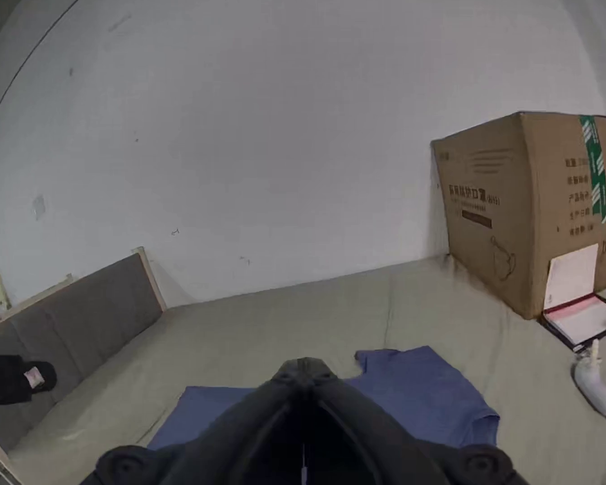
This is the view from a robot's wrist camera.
<question>Does the camera see pixel (x=153, y=259) at a greater distance than pixel (x=397, y=313)?</question>
<answer>yes</answer>
<question>Does the camera see pixel (x=355, y=345) at a greater distance than pixel (x=472, y=401)?</question>
<answer>yes</answer>
<question>Does the camera see pixel (x=231, y=126) at a greater distance than pixel (x=98, y=258)?</question>
<answer>no</answer>
<question>Now find how far pixel (x=397, y=313) is from pixel (x=231, y=126).</question>
<answer>0.992 meters</answer>
<question>At what distance from the camera does pixel (x=185, y=105) appear?</question>
<answer>It's 1.032 meters away.</answer>
